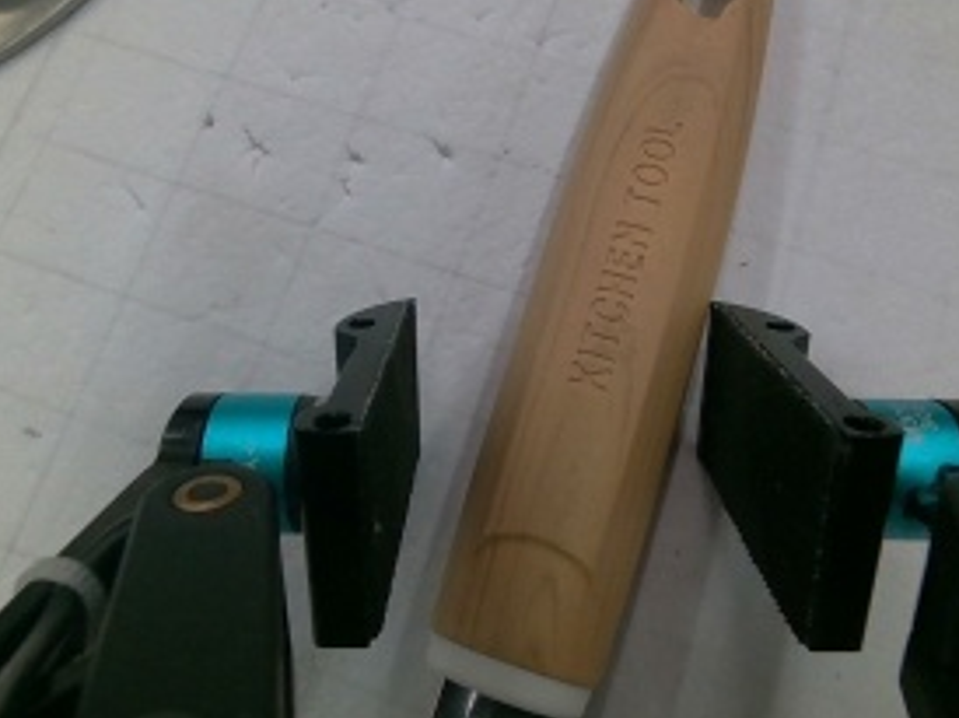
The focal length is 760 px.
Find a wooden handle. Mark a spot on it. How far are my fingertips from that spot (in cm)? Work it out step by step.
Where the fingertips would meet: at (555, 376), depth ≈ 11.4 cm
Wooden handle: at (575, 457), depth ≈ 9.1 cm
Forward = object depth − fingertip depth = 9.1 − 11.4 = -2.3 cm
Right of the fingertips ≈ 0.1 cm
Down from the fingertips ≈ 0.8 cm
Total distance = √(forward² + right² + down²) = √((-2.3)² + 0.1² + 0.8²) = 2.4 cm
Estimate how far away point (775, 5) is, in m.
0.126
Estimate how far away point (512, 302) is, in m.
0.115
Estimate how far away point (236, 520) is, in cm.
6.2
